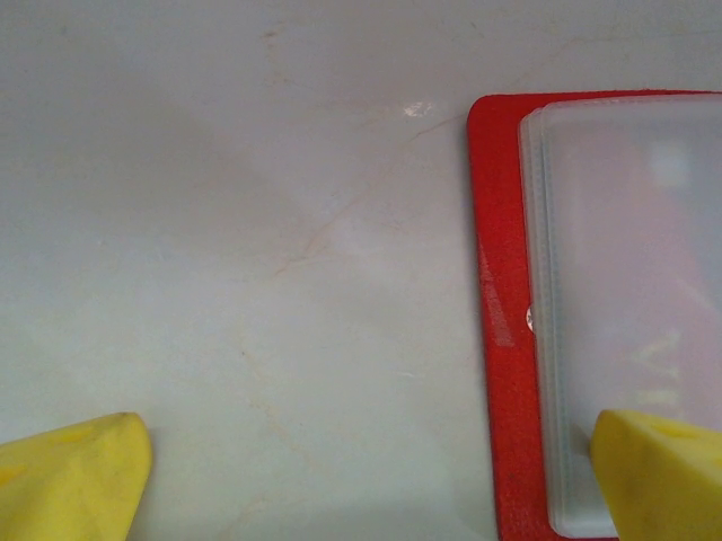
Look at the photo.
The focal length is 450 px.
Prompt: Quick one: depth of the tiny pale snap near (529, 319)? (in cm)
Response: Looks like 10.4 centimeters.

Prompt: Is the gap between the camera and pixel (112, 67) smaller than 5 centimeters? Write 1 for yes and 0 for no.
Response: 0

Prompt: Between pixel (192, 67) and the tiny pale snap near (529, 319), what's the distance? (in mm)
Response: About 103 millimeters.

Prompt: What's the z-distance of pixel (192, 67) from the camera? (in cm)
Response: 10.9 centimeters.

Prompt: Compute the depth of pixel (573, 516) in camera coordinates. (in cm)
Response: Estimated at 9.6 centimeters.

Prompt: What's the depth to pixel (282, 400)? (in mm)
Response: 100 millimeters.

